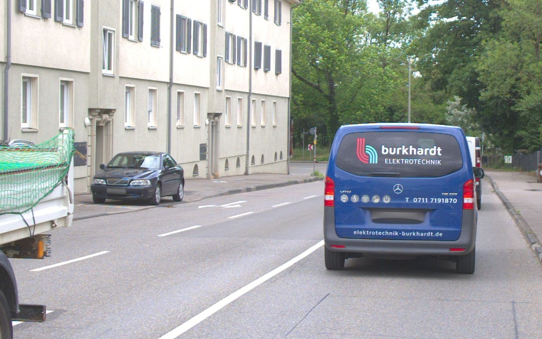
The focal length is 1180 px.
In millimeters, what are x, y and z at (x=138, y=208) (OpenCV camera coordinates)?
(-3264, 962, 29102)

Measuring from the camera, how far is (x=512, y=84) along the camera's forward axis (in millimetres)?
61906

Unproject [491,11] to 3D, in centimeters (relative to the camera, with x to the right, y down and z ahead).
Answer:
(1468, -1045, 7839)

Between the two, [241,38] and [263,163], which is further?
[263,163]

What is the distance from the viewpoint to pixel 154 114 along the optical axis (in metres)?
41.9

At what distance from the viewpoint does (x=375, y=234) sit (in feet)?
44.5

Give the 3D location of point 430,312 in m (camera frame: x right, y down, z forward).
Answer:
(1.51, 1.35, 11.17)

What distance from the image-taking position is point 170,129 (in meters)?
44.1

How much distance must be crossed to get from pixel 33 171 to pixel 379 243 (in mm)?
7028

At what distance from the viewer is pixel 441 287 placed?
13250 mm

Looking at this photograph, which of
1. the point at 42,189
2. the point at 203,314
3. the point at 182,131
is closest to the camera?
the point at 42,189

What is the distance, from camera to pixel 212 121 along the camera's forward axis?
166ft

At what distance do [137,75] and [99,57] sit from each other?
13.2ft

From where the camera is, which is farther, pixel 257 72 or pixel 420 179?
pixel 257 72

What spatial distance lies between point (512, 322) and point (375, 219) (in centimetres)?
333

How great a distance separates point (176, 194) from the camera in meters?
32.4

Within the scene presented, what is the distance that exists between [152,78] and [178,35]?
3.78 metres

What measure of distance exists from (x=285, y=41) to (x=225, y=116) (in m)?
16.3

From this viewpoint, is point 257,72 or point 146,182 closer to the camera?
point 146,182

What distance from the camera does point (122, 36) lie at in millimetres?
37357

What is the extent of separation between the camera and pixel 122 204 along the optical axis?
98.9 feet

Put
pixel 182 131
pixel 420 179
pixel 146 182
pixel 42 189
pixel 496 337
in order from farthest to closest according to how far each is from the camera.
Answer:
pixel 182 131, pixel 146 182, pixel 420 179, pixel 496 337, pixel 42 189

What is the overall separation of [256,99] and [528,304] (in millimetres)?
49024
